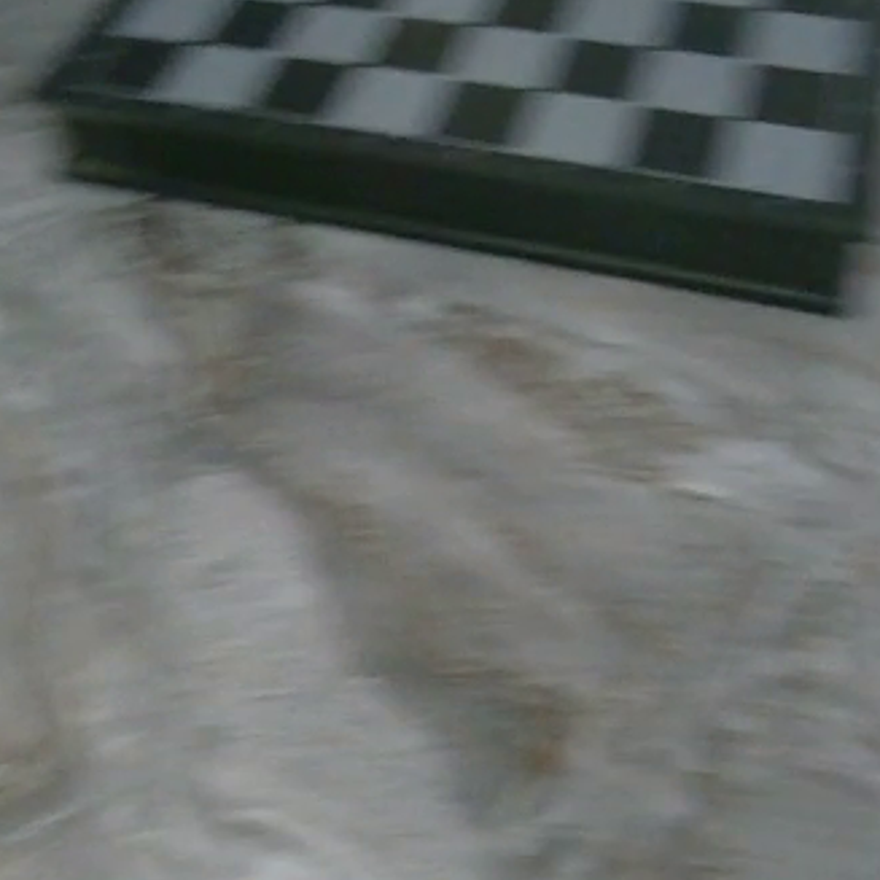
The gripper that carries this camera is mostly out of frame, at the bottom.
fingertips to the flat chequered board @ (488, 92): 15.6 inches
